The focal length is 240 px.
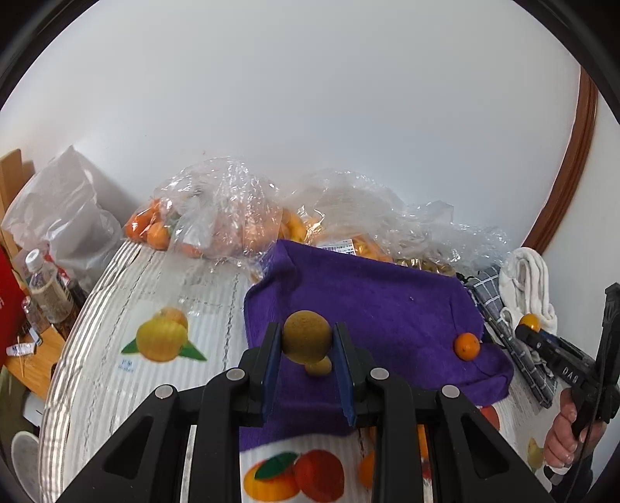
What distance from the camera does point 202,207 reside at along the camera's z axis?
0.895 feet

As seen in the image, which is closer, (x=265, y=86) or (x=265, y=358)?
(x=265, y=358)

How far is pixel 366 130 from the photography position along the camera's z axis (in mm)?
328

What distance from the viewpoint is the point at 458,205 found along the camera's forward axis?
0.419 meters

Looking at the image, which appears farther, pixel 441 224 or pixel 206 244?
pixel 441 224

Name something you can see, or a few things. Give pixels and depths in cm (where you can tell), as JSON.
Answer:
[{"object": "purple cloth", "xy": [372, 301], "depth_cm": 31.5}, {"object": "water bottle", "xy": [46, 286]}, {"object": "round brownish-yellow fruit", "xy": [306, 335], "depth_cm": 11.2}]

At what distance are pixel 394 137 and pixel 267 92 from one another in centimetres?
21.7

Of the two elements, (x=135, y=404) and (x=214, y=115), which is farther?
(x=214, y=115)

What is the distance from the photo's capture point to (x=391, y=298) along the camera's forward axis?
332mm

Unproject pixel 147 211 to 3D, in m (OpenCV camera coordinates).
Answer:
(-0.225, -0.080, 0.276)

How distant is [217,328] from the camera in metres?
0.226

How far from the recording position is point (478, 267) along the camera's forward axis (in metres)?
0.414

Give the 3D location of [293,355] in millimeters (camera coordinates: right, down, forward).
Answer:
(-7, 43, 114)

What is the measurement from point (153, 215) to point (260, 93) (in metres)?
0.238

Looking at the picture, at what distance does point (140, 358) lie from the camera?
0.565 ft

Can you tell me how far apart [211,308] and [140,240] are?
15.3 centimetres

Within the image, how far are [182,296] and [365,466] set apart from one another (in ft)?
0.813

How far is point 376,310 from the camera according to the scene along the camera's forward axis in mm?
303
